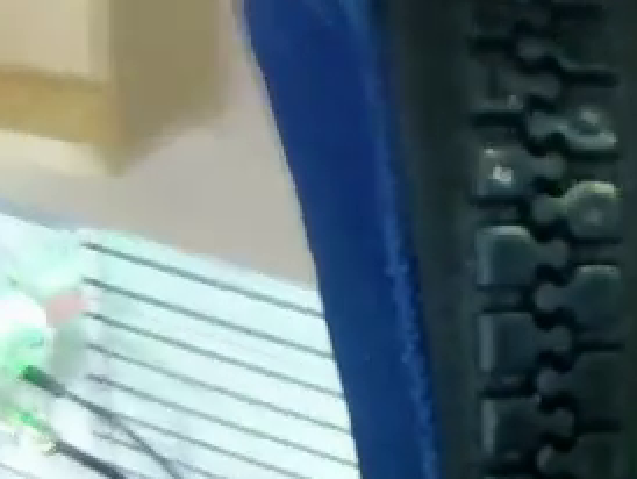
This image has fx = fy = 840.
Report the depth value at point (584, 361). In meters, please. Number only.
0.071

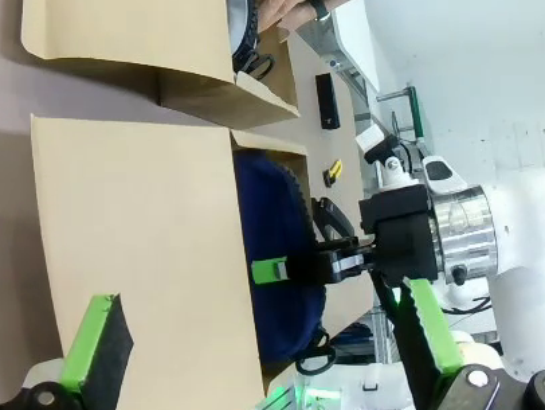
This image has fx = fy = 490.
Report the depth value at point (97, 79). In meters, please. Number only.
0.390

